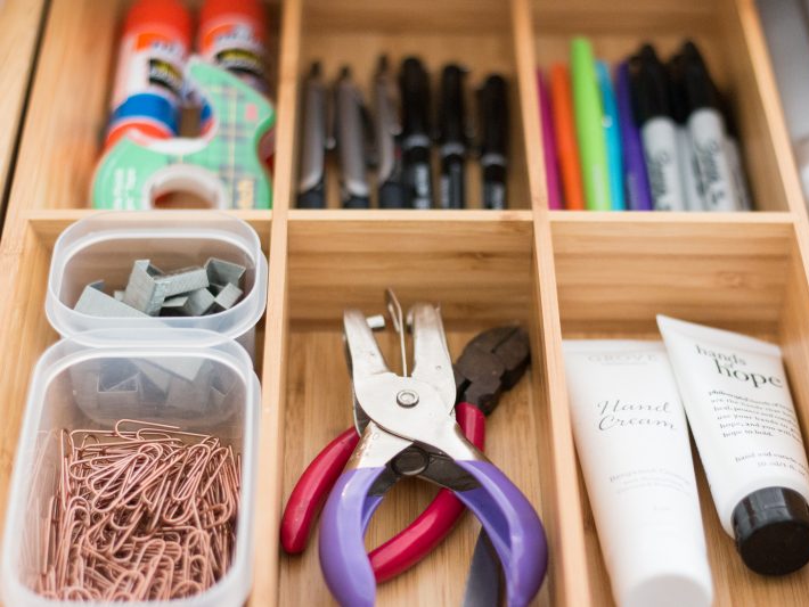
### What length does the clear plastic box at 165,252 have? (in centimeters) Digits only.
9.2

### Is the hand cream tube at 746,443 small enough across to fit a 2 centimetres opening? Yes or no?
No

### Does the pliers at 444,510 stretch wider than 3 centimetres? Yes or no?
Yes

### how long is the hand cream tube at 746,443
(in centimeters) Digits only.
10.6

